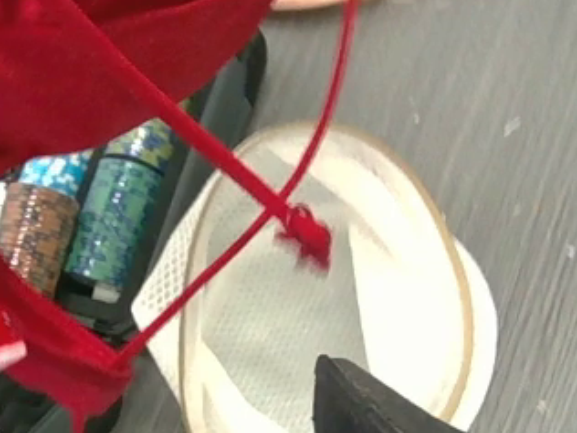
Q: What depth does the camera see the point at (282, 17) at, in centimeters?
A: About 52.6 cm
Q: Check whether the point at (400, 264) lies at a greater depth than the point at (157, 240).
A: No
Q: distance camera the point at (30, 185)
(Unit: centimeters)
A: About 40.2 cm
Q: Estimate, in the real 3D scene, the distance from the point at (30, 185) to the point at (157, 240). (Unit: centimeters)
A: About 7.4 cm
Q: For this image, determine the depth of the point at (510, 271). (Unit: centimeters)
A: About 41.3 cm
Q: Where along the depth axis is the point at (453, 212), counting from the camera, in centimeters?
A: About 43.5 cm
